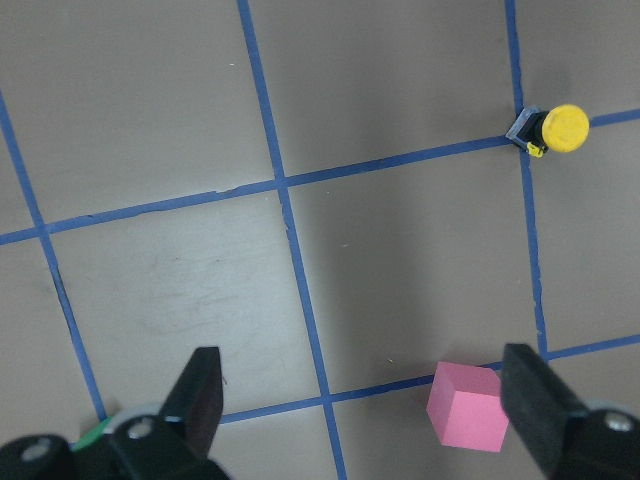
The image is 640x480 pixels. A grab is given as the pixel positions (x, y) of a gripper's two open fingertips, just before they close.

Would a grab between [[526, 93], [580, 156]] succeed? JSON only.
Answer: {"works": true}

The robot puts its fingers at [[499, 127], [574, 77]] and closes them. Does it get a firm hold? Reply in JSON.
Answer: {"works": false, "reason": "slips"}

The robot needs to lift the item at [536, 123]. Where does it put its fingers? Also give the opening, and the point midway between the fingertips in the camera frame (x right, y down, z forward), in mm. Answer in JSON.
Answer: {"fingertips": [[545, 162], [550, 93]], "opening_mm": 58, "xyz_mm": [191, -96, 406]}

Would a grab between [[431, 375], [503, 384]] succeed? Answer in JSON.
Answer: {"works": true}

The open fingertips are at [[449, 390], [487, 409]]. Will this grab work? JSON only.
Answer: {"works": false, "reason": "too_narrow"}

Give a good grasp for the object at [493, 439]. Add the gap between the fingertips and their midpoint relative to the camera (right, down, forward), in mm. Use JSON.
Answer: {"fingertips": [[420, 418], [503, 398]], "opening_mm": 87, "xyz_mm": [135, 171, 470]}

